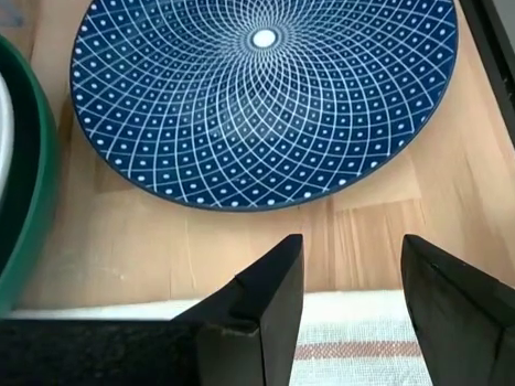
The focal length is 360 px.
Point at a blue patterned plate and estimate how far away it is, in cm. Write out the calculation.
Pixel: (256, 92)
Edge pixels: (73, 99), (439, 99)
Size in the image = 439 − 73 = 366 px
Physical size ≈ 19.1 cm
Distance = focal length × physical size ÷ size in the image = 360 × 19.1 ÷ 366 = 18.8 cm
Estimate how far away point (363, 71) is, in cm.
19.3
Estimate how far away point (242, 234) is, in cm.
18.3
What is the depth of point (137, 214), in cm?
19.2
